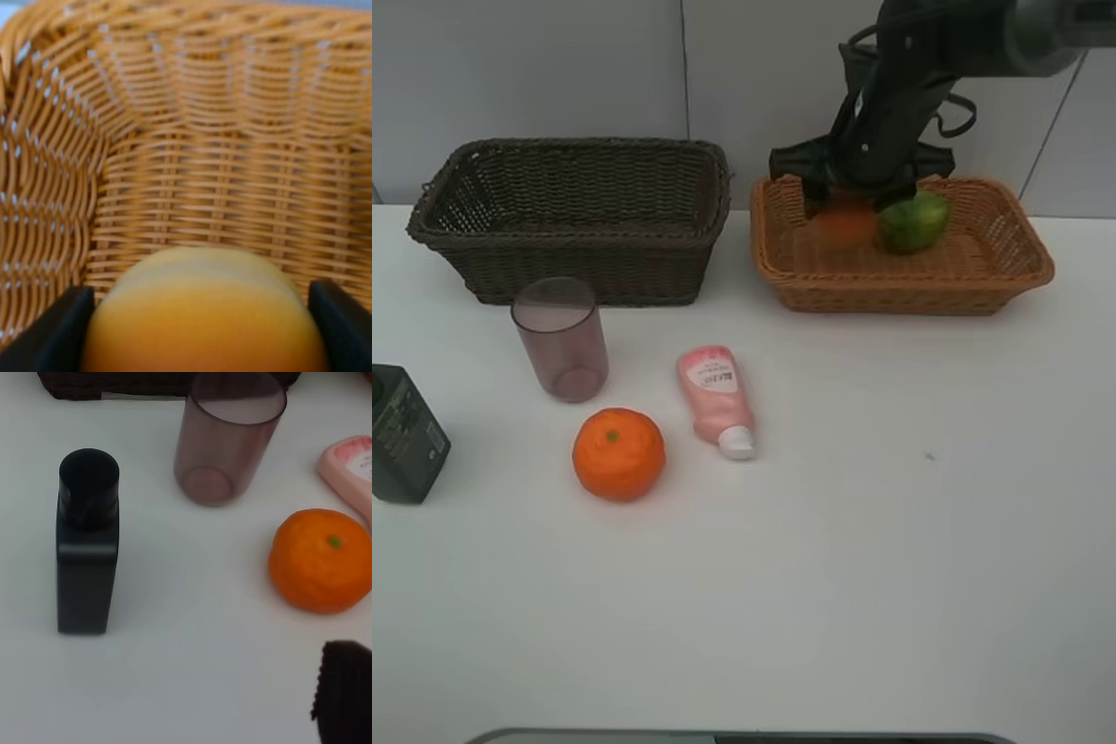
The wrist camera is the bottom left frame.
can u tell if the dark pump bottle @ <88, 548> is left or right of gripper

Left.

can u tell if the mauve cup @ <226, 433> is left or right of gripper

Right.

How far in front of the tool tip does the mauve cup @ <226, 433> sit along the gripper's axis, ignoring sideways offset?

278 millimetres.

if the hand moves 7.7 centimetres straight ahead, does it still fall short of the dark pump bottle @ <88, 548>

Yes.

